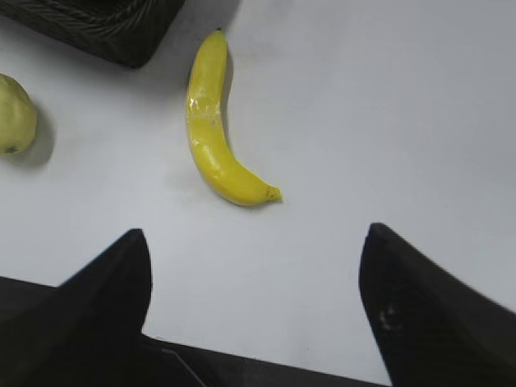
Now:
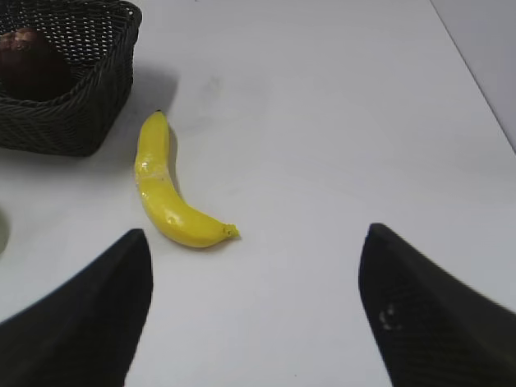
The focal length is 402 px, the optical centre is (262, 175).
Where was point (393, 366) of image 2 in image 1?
on the gripper
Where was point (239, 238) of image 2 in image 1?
[281, 202]
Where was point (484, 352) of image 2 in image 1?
on the gripper
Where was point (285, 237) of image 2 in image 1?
[326, 210]
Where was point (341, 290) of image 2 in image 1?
hidden
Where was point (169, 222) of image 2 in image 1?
[214, 176]
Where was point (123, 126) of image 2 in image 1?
[177, 37]
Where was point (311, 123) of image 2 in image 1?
[385, 79]
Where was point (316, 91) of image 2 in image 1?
[401, 36]
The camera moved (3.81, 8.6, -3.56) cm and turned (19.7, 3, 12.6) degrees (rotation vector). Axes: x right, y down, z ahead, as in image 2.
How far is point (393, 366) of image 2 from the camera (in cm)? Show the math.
Same point in image 1: it moves with the camera, so can't triangulate
Estimated depth ≈ 10.1 cm
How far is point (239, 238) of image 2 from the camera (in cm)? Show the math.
Same point in image 1: (281, 202)
Lens distortion: small
Corrected for the turn = (281, 202) rotated by (-19.7, -3, -12.6) degrees = (283, 346)
Shift in y = 346 - 238 = 108 px
Pixels from centre = 346 - 175 = 171 px
Depth = (focal length × move down - pixels from centre × move ahead) / shift = (402 × 8.6 - 171 × (-3.56)) / 108 = (3457.2 - (-608.76)) / 108 = 4065.96 / 108 = 37.6 cm
